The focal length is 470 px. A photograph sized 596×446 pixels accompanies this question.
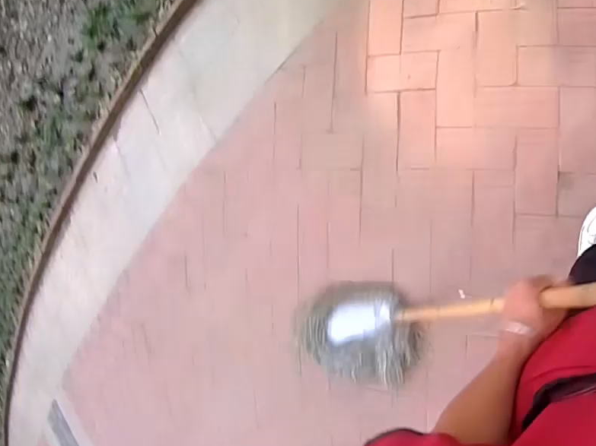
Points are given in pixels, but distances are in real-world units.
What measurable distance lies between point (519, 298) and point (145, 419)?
2.107 m

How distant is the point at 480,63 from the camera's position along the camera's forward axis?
1163 millimetres

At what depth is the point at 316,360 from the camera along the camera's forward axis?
1.438 metres

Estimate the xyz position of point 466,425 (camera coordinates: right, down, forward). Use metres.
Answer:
(0.164, 0.211, 0.429)

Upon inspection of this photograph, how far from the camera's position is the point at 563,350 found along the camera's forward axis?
449 millimetres

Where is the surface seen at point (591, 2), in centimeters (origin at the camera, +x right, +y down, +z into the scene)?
(74.5, -61.2, 97.4)

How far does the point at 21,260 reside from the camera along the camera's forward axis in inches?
108.98

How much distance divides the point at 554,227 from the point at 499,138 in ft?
0.929

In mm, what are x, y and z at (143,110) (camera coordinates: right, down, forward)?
(-717, -492, 2005)

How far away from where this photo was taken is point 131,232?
6.726 feet

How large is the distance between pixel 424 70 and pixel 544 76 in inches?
13.79

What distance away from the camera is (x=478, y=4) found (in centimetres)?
115.1

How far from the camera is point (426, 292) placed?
4.274ft

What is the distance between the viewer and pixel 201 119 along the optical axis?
70.84 inches

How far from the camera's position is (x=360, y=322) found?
1345 mm
